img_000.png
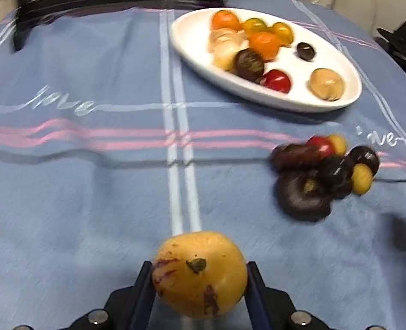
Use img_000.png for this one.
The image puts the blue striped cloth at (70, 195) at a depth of 179 mm.
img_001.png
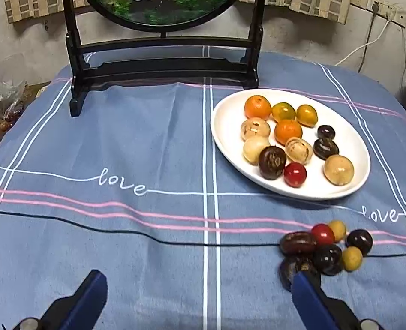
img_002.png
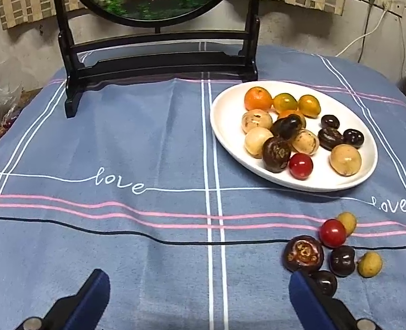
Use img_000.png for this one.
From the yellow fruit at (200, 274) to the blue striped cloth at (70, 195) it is 132 mm.
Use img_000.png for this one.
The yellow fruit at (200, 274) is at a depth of 93 mm.
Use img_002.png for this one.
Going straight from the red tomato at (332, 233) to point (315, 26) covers 1081 mm.
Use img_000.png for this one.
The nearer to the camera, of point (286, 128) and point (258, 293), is point (258, 293).
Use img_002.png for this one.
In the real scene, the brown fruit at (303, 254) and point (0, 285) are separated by 326 mm, point to point.
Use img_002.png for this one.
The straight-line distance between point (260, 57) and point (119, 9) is 343 mm.
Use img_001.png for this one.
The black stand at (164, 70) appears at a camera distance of 494 mm.
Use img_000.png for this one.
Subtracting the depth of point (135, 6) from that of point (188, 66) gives -110 mm.
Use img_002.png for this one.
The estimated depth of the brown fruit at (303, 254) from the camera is 232 mm.
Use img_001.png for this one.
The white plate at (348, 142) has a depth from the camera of 401 mm.
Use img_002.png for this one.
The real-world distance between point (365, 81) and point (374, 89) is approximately 31 mm.
